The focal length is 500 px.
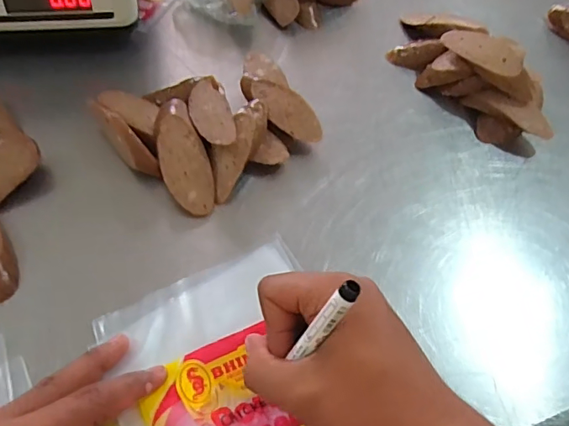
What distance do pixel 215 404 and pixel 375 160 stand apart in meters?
0.251

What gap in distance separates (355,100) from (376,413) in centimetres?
32.1

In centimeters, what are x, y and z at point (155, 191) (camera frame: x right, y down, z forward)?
(-11.2, -1.9, 43.3)

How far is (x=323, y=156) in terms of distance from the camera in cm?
45.2

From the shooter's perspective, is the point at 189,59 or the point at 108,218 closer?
the point at 108,218

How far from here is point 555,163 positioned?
0.470 m

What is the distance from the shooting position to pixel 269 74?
1.617 ft

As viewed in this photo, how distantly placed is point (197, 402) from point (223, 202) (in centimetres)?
16.2

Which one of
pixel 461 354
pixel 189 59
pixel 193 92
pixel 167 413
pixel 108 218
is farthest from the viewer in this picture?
pixel 189 59

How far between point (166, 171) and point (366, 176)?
6.87 inches

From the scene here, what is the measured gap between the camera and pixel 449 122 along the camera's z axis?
49.1 cm

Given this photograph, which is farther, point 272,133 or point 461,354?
point 272,133

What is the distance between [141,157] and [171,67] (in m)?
0.155

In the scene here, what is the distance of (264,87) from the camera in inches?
18.25

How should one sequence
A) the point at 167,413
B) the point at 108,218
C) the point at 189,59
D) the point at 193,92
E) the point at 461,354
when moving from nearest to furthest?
1. the point at 167,413
2. the point at 461,354
3. the point at 108,218
4. the point at 193,92
5. the point at 189,59

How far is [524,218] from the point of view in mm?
436

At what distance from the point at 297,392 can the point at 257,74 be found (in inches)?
12.62

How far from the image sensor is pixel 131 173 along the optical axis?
441mm

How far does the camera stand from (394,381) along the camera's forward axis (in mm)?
273

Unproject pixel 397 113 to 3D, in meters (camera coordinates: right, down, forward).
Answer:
(0.112, -0.098, 0.493)

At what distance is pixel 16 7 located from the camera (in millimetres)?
478

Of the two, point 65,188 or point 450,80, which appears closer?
point 65,188

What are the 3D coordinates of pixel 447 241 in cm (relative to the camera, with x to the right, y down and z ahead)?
(13.6, 2.4, 41.6)
